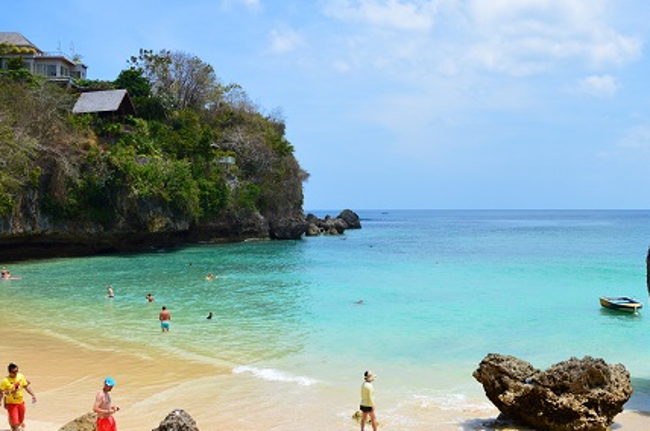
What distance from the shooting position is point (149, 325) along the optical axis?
74.0ft

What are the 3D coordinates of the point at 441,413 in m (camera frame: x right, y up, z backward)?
(2.34, -3.99, -12.97)

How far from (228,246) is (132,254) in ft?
32.9

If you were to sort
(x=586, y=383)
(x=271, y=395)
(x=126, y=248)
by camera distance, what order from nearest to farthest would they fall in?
1. (x=586, y=383)
2. (x=271, y=395)
3. (x=126, y=248)

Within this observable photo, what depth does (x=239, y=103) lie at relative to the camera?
6464cm

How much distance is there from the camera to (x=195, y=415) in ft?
42.1

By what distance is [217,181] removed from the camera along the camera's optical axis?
182ft

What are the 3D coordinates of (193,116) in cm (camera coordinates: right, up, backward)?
(-1118, 851, -5721)

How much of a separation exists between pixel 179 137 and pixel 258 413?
1723 inches

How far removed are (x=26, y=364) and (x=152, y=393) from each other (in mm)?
4508

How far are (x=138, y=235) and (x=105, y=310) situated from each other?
84.0 feet

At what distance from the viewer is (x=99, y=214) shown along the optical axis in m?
46.2

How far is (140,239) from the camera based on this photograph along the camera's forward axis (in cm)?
5150

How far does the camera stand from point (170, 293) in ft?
98.1

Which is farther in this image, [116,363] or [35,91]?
[35,91]

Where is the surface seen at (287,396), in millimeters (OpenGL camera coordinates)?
(-795, -3925, -14174)

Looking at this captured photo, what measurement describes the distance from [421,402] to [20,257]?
126 feet

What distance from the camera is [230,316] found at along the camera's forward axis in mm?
24281

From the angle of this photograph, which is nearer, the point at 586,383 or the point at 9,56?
the point at 586,383

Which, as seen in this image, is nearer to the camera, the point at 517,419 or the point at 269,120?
the point at 517,419

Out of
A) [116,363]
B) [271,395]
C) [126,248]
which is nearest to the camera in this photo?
[271,395]

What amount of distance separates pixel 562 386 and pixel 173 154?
45757mm

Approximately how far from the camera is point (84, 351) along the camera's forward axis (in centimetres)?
1852
